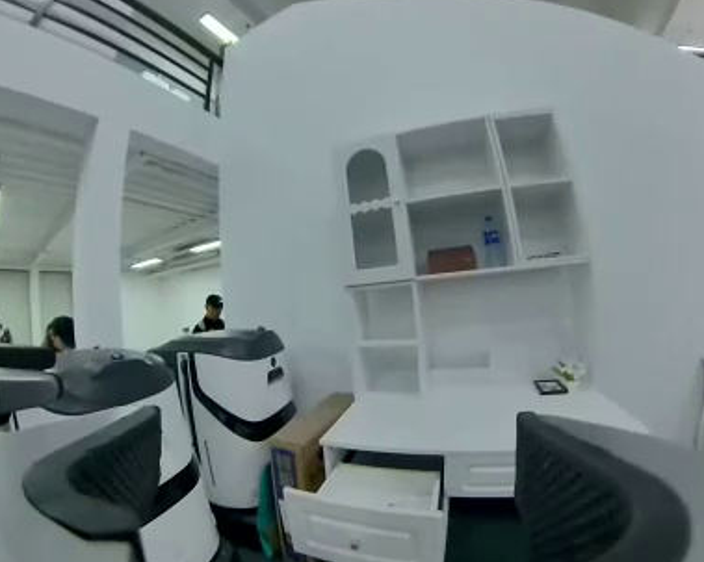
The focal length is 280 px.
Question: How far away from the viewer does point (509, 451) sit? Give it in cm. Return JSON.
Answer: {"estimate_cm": 71.8}

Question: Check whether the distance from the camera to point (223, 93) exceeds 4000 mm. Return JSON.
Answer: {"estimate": false}

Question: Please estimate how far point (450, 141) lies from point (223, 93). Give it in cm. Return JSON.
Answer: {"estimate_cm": 228.6}

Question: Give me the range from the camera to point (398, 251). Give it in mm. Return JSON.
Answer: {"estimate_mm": 1228}

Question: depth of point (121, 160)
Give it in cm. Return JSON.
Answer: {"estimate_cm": 141.2}

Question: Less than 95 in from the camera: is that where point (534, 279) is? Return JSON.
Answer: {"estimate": true}

